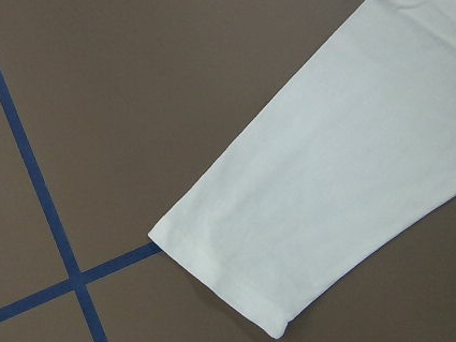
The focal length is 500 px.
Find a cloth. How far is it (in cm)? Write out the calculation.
Location: (384, 125)
Opposite edges: (310, 59), (453, 196)
Apparent span = sqrt((453 - 310)^2 + (196 - 59)^2) = 198 px
True span: about 16.2 cm
Distance = focal length * true span / apparent span = 500 * 16.2 / 198 = 40.9 cm
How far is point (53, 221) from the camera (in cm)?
40.8
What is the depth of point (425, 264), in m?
0.397
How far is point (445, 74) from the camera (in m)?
0.429
